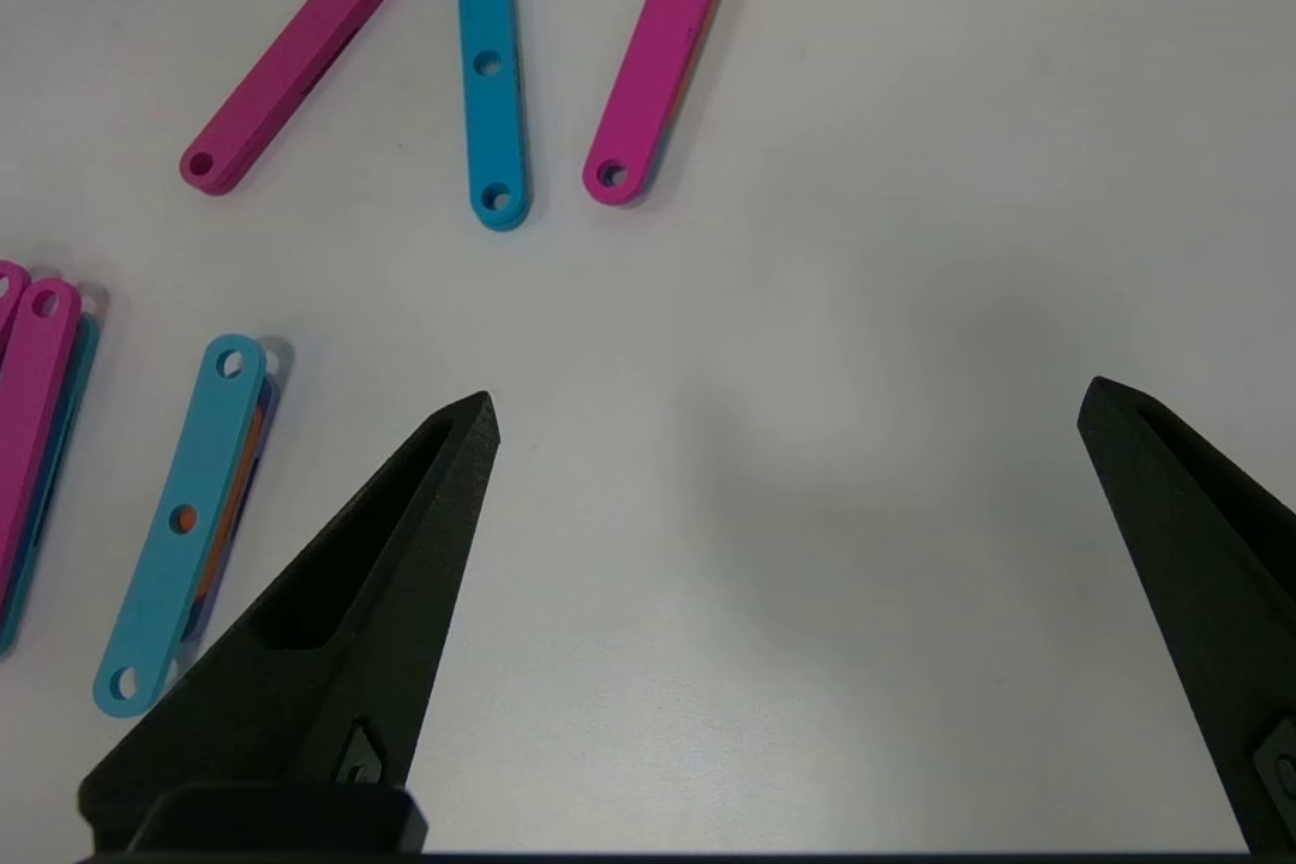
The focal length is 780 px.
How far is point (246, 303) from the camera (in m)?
0.263
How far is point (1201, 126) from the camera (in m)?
0.237
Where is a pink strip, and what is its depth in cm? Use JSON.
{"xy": [262, 103], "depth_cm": 26.7}
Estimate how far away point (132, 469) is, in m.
0.256
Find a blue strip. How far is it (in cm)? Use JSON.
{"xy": [198, 487], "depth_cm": 23.8}
